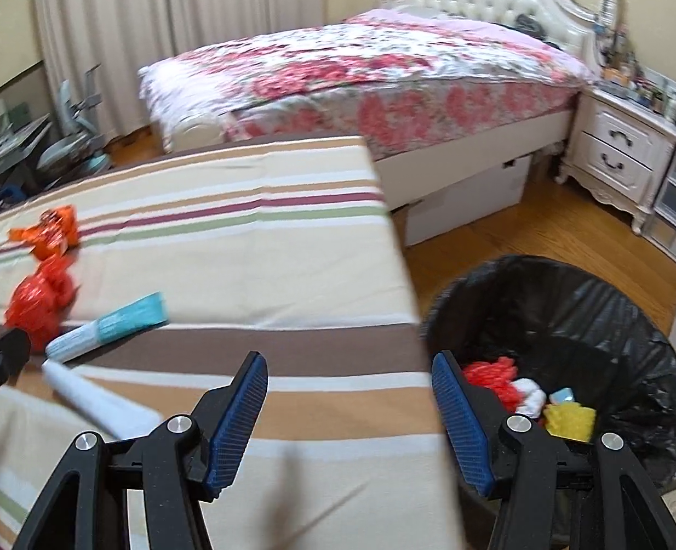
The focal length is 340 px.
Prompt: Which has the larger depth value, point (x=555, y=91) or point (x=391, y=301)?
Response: Point (x=555, y=91)

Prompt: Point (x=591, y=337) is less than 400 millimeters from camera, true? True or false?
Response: True

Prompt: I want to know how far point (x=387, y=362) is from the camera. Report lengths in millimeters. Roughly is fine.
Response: About 158 millimeters

